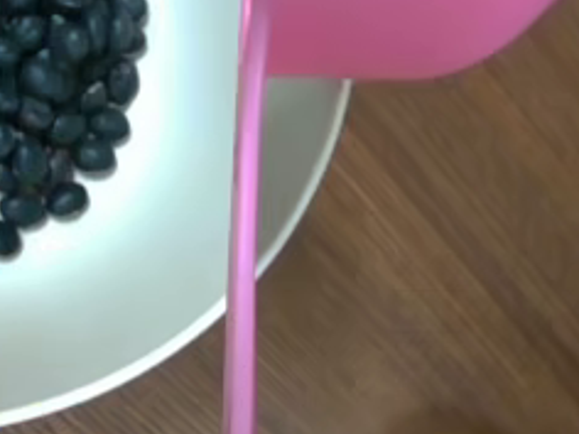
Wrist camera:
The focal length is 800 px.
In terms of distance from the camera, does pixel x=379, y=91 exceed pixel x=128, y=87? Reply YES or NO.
YES.
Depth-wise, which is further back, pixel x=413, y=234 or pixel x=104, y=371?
Pixel x=413, y=234.
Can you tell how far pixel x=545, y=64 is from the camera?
0.340 m.
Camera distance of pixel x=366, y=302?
0.293 m.
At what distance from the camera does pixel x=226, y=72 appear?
0.200 m.
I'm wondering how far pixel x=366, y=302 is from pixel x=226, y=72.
0.123 m.
